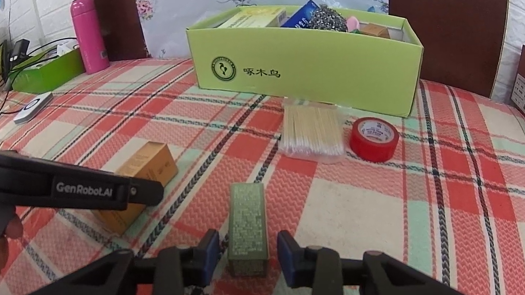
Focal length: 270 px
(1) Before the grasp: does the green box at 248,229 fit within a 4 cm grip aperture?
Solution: Yes
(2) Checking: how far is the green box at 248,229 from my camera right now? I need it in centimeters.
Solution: 15.4 cm
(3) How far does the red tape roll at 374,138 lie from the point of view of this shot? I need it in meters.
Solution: 0.225 m
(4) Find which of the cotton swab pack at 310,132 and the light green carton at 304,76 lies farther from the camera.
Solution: The light green carton
